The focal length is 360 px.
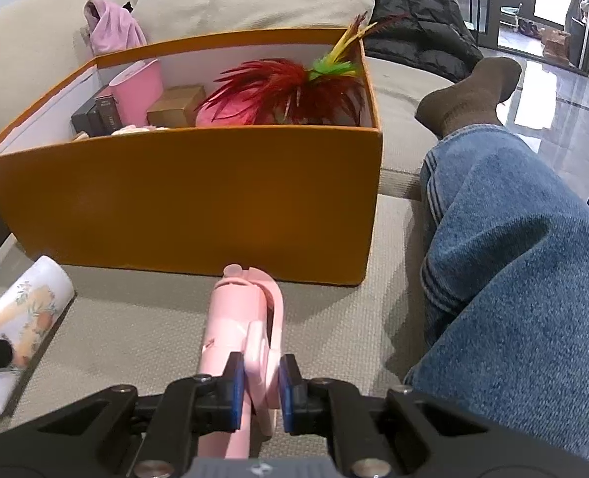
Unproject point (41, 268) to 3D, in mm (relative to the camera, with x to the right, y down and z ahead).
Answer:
(-178, 17, 219)

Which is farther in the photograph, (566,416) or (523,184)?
(523,184)

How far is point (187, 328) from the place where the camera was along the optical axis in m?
0.231

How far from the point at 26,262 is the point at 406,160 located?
0.392m

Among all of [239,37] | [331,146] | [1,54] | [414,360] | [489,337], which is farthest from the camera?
[1,54]

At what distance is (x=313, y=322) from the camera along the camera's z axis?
23.1 cm

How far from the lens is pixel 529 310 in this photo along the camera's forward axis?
4.74 inches

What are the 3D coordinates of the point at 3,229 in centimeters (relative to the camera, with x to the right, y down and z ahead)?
(-32.2, -1.9, 32.3)

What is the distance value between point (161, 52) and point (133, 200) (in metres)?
0.218

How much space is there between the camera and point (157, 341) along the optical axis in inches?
8.82

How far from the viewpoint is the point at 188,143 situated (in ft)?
0.590

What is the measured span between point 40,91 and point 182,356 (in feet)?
1.690

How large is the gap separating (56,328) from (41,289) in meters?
0.040

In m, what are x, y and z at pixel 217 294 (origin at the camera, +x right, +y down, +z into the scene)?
(-0.042, 0.030, 0.199)

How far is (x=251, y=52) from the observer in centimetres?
33.5

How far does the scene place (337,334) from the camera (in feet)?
0.738

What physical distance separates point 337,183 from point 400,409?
13.0 centimetres

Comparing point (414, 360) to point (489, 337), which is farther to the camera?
point (414, 360)

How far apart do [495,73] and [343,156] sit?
0.422m

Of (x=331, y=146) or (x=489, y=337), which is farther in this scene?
(x=331, y=146)

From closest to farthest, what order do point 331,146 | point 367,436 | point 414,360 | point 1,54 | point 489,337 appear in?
point 367,436 → point 489,337 → point 331,146 → point 414,360 → point 1,54

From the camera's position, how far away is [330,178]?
187 millimetres

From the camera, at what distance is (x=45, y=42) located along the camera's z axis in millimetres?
463
